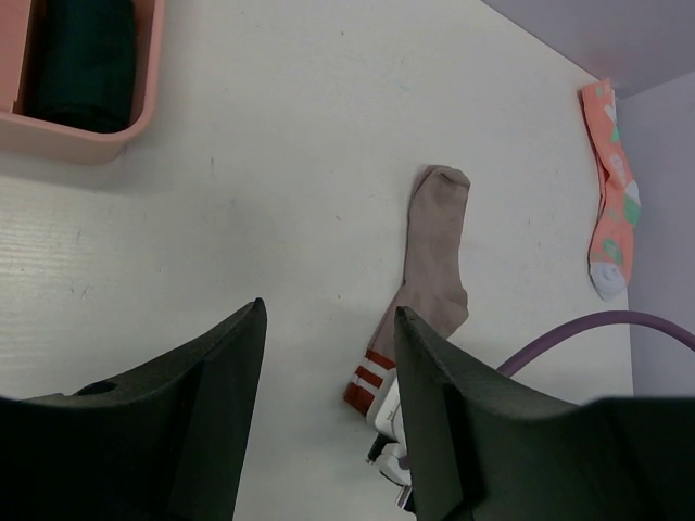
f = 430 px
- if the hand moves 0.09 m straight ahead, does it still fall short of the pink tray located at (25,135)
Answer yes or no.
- yes
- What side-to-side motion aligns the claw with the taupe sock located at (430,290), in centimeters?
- 9.7 cm right.
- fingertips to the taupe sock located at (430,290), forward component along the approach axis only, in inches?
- That'd be 7.8 in.
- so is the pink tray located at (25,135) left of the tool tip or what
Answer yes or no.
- yes
